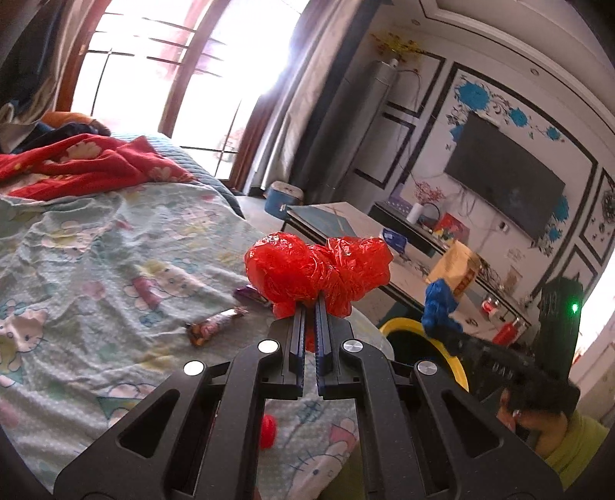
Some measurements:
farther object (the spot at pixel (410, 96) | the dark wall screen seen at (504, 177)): The spot at pixel (410, 96)
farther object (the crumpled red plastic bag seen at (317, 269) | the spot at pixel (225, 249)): The spot at pixel (225, 249)
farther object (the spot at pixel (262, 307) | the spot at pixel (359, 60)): The spot at pixel (359, 60)
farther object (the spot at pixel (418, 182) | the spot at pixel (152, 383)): The spot at pixel (418, 182)
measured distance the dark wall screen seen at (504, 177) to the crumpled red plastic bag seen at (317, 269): 2.49 meters
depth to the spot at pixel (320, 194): 2.46 meters
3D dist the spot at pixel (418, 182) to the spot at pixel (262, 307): 2.35 meters
